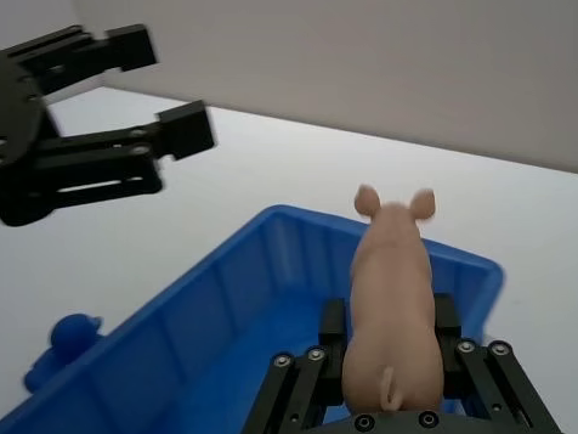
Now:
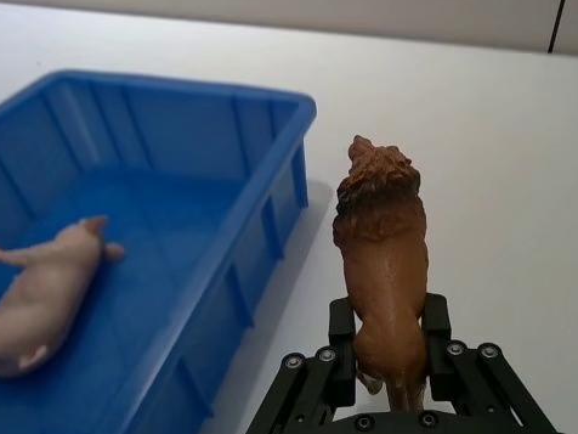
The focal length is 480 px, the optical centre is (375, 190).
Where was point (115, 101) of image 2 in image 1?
[316, 237]
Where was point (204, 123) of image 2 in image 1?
hidden
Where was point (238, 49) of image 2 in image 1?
[415, 171]
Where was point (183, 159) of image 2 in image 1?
hidden
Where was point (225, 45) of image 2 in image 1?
[403, 166]
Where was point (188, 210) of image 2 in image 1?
hidden
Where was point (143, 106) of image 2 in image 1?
[340, 245]
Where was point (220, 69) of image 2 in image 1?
[398, 192]
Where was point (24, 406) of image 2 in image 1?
out of view
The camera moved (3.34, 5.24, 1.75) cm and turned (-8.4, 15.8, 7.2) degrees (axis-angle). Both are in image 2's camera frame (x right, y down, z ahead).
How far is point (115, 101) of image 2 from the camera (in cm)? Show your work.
Same point in image 1: (316, 237)
Lens distortion: small
Without the rotation = (316, 237) rotated by (8.4, -15.8, -7.2) degrees = (176, 183)
Parallax in y = 183 − 101 = 82 px
Pixels from centre = 183 − 190 = -7 px
Depth = (focal length × move down − pixels from centre × move ahead) ÷ parallax = (480 × 5.24 − (-7) × 1.75) ÷ 82 = (2515.2 − (-12.25)) ÷ 82 = 2527.45 ÷ 82 = 30.8 cm
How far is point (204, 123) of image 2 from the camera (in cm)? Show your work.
Same point in image 1: hidden, so can't triangulate
Depth by eye ≈ 30.4 cm
